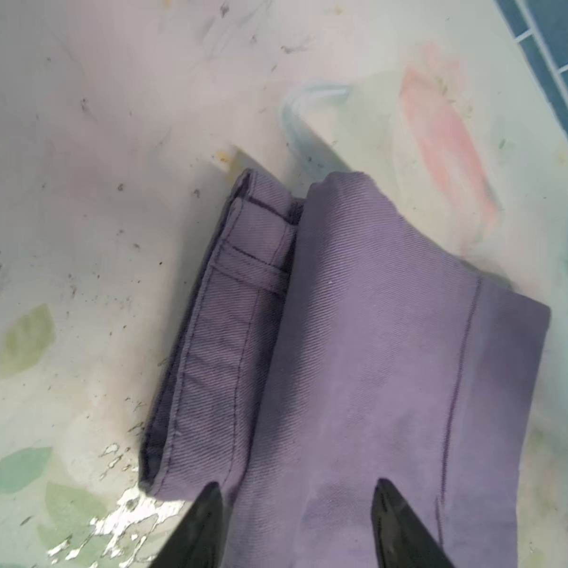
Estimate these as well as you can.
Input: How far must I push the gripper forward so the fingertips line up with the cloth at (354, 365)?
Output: Around 8.6 centimeters
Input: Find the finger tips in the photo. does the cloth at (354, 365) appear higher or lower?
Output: Higher
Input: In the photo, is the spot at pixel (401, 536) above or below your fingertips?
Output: Below
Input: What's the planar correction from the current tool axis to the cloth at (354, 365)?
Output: 3.4 centimeters right / 2.2 centimeters down
